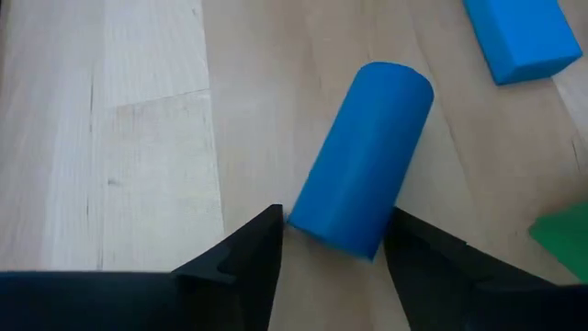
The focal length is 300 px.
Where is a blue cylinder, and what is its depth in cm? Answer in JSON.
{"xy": [361, 157], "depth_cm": 8.7}
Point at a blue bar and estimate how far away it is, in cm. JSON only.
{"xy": [519, 37], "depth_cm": 10.9}
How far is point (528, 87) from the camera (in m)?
0.116
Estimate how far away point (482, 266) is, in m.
0.063
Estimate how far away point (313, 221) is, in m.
0.087
